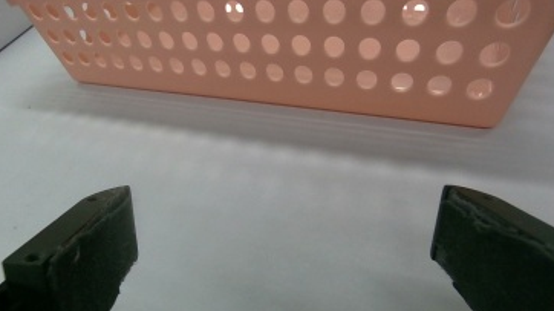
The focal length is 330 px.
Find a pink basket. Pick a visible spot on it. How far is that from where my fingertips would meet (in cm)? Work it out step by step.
Where the fingertips would meet: pixel (282, 201), depth ~ 11.2 cm
Pink basket: pixel (420, 58), depth ~ 13.4 cm
Forward = object depth - fingertip depth = 13.4 - 11.2 = 2.2 cm
Right of the fingertips ~ 5.8 cm
Down from the fingertips ~ -5.6 cm
Distance = sqrt(forward**2 + right**2 + down**2) = sqrt(2.2**2 + 5.8**2 + (-5.6)**2) = 8.4 cm
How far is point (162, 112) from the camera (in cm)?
20.1
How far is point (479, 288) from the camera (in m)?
0.074
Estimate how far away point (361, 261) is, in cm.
12.1
